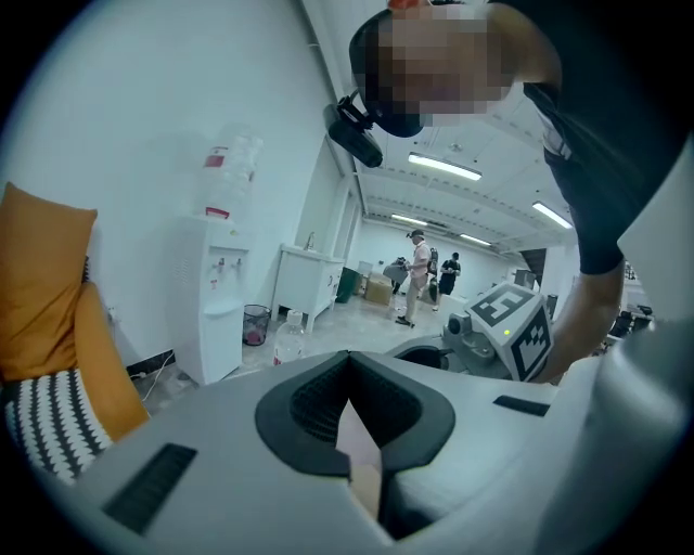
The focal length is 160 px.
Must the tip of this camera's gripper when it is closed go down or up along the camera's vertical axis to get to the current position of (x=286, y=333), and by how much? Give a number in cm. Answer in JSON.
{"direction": "down", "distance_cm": 6.5}

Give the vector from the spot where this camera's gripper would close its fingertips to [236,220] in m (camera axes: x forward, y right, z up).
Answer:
(0.614, -0.590, 0.351)

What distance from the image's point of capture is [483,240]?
4698 mm

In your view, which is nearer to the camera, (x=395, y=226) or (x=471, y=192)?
(x=471, y=192)

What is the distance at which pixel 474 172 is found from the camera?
6.721 ft

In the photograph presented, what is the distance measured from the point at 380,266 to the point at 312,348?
4.09 m

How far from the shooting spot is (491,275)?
4.98 m

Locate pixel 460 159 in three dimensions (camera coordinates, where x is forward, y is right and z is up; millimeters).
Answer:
(2278, 2035, 2178)

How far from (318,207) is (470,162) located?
295.6cm

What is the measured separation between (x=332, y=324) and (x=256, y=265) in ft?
4.04

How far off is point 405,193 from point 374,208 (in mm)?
1125

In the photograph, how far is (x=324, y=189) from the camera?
2.83 metres

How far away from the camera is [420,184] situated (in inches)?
129.09

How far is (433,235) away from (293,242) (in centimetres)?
487.2

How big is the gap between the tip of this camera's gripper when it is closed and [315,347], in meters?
1.59

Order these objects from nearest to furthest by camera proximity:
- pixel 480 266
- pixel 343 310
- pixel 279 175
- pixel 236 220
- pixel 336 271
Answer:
pixel 236 220 < pixel 279 175 < pixel 336 271 < pixel 343 310 < pixel 480 266

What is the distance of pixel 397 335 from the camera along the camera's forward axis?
2.30 m

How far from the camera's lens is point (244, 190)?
0.70 metres

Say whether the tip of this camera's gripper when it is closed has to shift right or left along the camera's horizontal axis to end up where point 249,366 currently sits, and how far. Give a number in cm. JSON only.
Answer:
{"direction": "left", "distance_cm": 72.3}

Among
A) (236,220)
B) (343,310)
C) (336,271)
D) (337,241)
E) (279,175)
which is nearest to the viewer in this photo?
(236,220)

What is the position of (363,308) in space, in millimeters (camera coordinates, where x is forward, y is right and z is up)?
(3212, 284, -607)

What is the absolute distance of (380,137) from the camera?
2.37m

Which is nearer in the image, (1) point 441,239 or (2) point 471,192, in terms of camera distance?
(2) point 471,192

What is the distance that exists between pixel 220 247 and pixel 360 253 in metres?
4.73

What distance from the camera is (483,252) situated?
495.4 cm

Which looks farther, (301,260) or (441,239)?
(441,239)

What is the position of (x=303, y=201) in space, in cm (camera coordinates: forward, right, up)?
(193.3, -59.2, 98.4)
